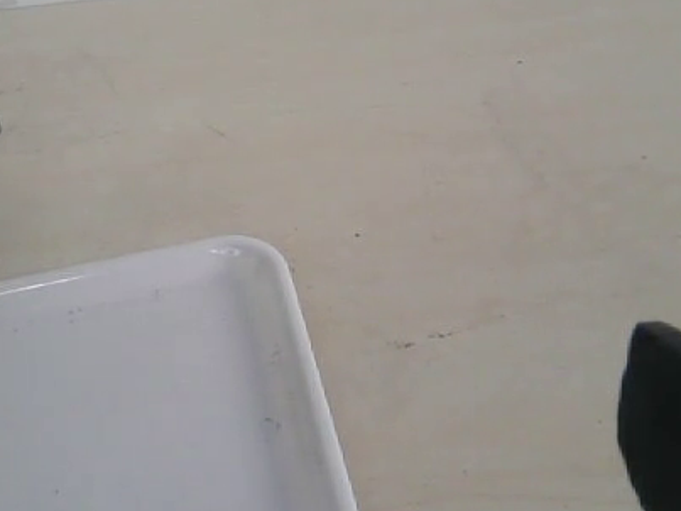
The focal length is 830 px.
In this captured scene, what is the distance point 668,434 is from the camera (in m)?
0.095

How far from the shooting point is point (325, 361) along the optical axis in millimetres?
352

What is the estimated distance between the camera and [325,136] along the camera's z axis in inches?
18.84

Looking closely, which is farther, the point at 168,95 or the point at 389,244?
the point at 168,95

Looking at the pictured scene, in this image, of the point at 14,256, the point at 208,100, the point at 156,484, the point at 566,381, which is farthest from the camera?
the point at 208,100

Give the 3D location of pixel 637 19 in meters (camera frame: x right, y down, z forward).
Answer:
(0.203, -0.162, 0.575)

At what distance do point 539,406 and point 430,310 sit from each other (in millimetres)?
63

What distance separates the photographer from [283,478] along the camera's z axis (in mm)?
312

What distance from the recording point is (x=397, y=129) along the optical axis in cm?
48.1

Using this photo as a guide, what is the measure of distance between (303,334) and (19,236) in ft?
0.535

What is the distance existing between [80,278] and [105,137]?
12.8cm

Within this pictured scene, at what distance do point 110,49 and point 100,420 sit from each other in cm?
32.2

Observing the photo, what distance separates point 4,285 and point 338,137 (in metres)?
0.200

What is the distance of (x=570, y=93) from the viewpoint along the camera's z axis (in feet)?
1.652

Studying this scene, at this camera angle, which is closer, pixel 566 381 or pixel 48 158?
pixel 566 381

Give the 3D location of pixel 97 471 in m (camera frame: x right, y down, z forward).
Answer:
(-0.090, 0.079, 0.315)

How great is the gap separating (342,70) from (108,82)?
0.506 feet

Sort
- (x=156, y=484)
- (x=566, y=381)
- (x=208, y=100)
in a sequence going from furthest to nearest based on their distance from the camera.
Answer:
1. (x=208, y=100)
2. (x=156, y=484)
3. (x=566, y=381)

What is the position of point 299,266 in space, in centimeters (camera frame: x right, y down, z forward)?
(-1.9, 0.5, 39.6)

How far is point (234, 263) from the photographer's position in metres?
0.393

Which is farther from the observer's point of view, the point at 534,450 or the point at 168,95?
the point at 168,95

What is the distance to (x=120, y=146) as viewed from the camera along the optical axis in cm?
47.4

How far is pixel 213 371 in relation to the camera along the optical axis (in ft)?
1.145
